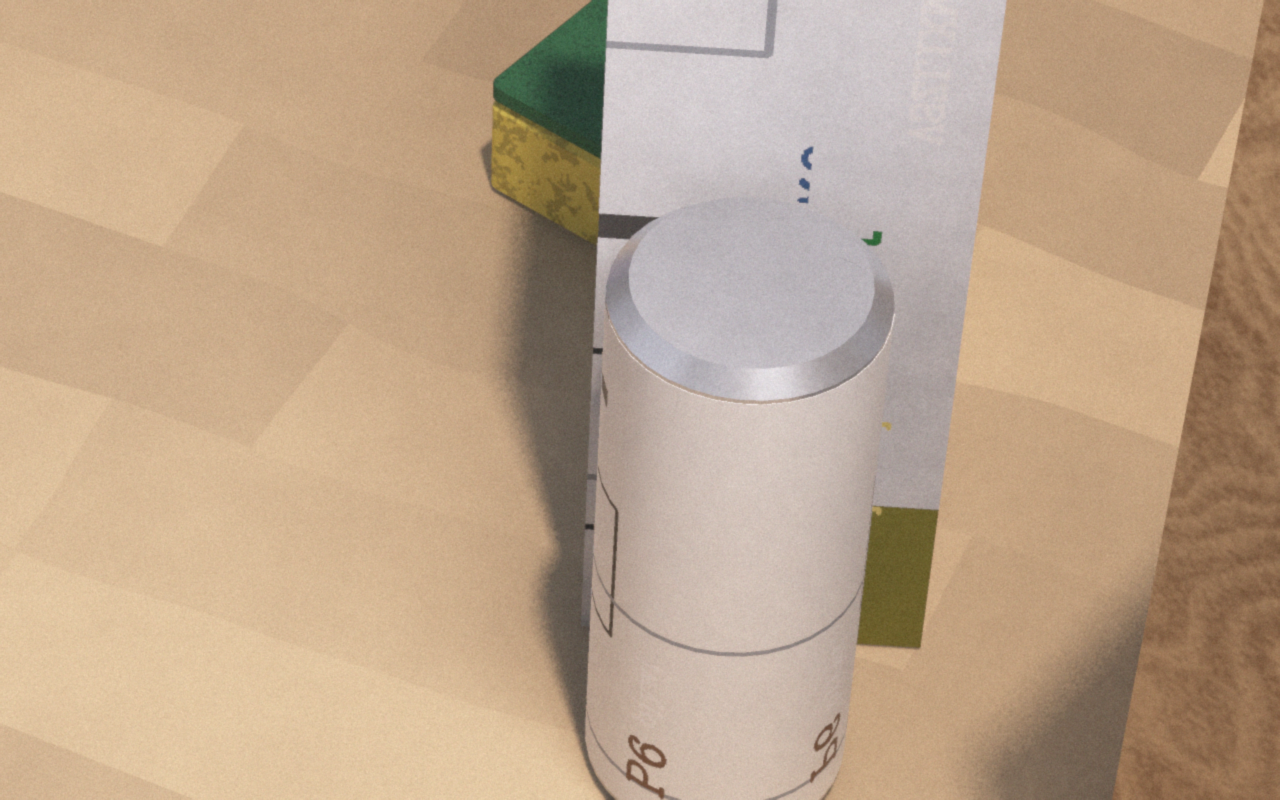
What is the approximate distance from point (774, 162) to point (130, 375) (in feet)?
0.667

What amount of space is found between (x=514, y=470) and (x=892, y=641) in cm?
9.4

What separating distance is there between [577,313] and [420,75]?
88 millimetres

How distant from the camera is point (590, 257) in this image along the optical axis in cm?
96.6

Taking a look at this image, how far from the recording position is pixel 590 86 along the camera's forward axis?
95.6 centimetres

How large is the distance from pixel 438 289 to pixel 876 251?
177 mm

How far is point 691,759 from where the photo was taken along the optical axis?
828mm

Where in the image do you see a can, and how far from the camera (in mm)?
[733,501], 774 mm

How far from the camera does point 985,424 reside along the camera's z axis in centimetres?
93.4

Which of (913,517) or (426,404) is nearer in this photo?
(913,517)

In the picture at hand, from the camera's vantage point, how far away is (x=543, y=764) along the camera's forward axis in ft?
2.827

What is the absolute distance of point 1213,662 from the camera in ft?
2.275

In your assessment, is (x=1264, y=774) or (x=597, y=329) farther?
(x=597, y=329)

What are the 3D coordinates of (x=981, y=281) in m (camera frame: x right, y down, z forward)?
(0.078, -0.027, 0.966)

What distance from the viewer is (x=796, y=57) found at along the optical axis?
0.771 m

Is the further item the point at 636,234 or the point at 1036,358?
the point at 1036,358

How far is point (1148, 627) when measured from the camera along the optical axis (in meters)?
0.699

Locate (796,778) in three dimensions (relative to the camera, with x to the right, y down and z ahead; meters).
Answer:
(0.031, 0.075, 0.839)
